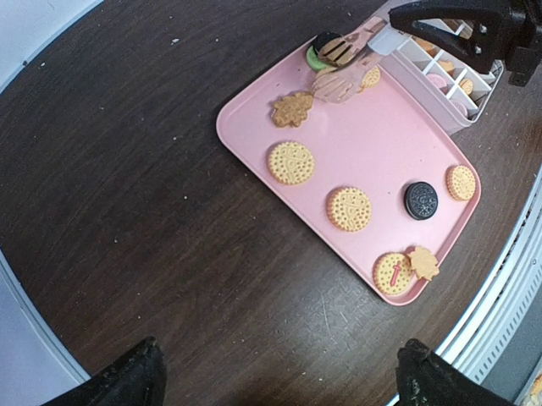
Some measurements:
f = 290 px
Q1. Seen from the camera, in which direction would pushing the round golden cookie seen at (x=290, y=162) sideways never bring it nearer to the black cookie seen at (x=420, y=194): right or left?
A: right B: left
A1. B

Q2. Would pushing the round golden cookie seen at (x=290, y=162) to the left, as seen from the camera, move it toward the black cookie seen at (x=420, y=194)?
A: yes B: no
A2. B

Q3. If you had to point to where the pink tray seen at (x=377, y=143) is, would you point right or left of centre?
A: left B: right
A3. B

